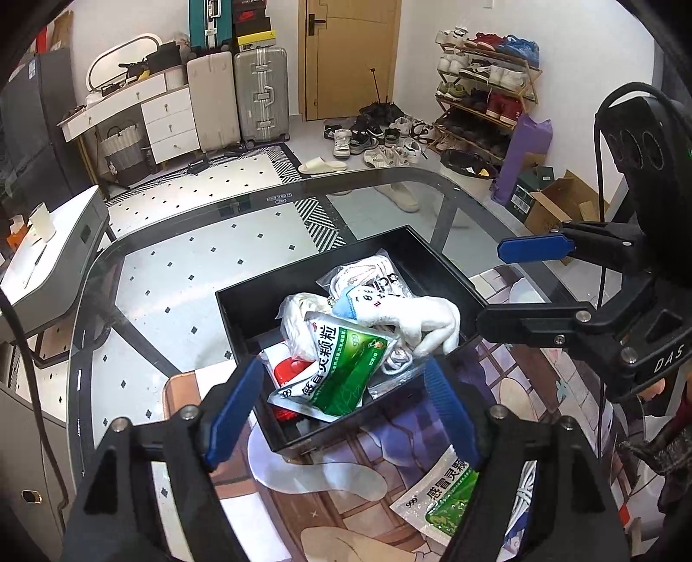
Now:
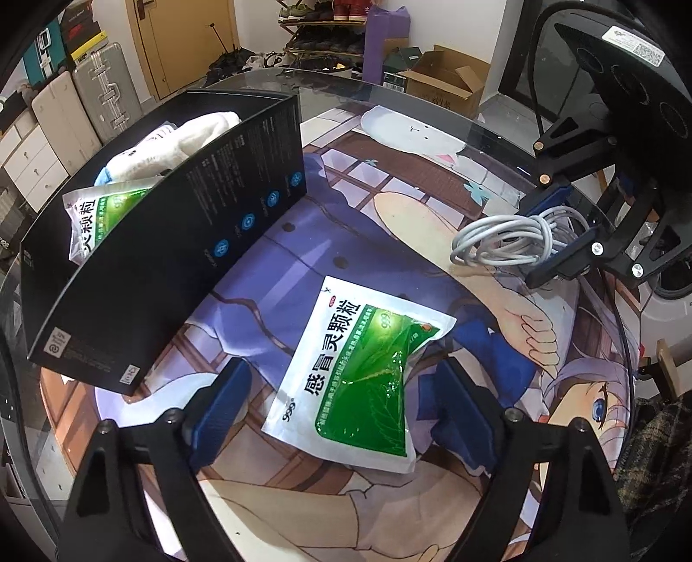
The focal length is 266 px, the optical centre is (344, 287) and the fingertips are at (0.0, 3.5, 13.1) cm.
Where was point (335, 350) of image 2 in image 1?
[452, 480]
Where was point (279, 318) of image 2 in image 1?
[423, 449]
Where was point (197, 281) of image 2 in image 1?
[376, 409]
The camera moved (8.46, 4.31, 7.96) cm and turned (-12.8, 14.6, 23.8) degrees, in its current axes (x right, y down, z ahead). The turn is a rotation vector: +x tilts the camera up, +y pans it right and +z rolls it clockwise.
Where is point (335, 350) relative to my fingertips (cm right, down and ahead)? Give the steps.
Match in image 1: (452, 480)
Lens distortion: too large to triangulate
Depth by eye ≈ 11.3 cm
Right of the camera = (x − centre x) × depth / focal length = (335 − 344) × 11.3 / 266 = -0.4 cm
Down from the camera = (y − centre y) × depth / focal length = (350 − 287) × 11.3 / 266 = 2.7 cm
From the fingertips = (right, down, depth) − fingertips = (-0.4, 2.7, 11.3) − (0.0, 3.5, 13.1) = (-0.4, -0.8, -1.8) cm
If I closed now, would that point be between the fingertips? maybe
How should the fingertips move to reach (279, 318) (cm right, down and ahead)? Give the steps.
Match in image 1: (423, 449)
Lens distortion: too large to triangulate
Depth by eye ≈ 13.1 cm
Right of the camera = (x − centre x) × depth / focal length = (279 − 344) × 13.1 / 266 = -3.2 cm
Down from the camera = (y − centre y) × depth / focal length = (318 − 287) × 13.1 / 266 = 1.5 cm
From the fingertips = (right, down, depth) − fingertips = (-3.2, 1.5, 13.1) − (0.0, 3.5, 13.1) = (-3.2, -2.0, 0.0) cm
If I closed now, would that point be between the fingertips? maybe
